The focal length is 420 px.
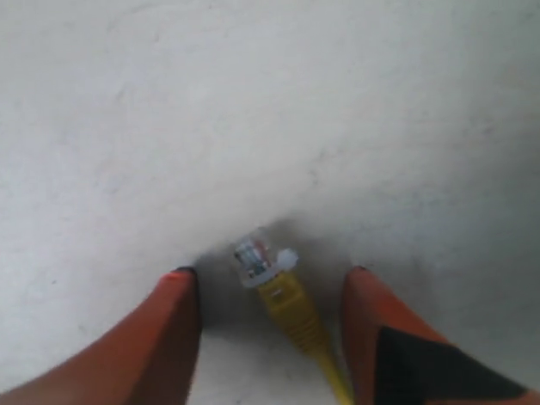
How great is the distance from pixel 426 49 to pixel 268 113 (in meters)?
0.05

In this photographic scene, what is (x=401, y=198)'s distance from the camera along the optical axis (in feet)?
0.41

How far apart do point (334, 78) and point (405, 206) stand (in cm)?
4.3

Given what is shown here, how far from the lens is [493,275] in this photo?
0.13 m

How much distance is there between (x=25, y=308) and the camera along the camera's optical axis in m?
0.12

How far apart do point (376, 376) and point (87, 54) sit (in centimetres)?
10.9

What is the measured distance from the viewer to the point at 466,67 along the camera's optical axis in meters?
0.12

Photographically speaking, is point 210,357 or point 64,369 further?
point 210,357

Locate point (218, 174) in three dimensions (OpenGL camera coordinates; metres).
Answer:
(-0.015, 0.008, -0.121)

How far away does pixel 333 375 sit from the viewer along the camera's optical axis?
4.88 inches

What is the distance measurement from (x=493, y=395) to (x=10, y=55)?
13.3 centimetres

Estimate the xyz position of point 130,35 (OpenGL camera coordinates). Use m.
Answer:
(-0.038, 0.046, -0.115)

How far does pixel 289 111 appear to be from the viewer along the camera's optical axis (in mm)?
121

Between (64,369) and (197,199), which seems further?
(197,199)

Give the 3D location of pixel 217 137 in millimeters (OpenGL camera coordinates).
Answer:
(-15, 19, -120)

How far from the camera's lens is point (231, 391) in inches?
5.07

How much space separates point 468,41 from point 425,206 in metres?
0.05

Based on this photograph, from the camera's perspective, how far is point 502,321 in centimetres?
13.2

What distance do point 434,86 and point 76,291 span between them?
119 mm

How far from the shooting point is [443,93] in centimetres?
12.3
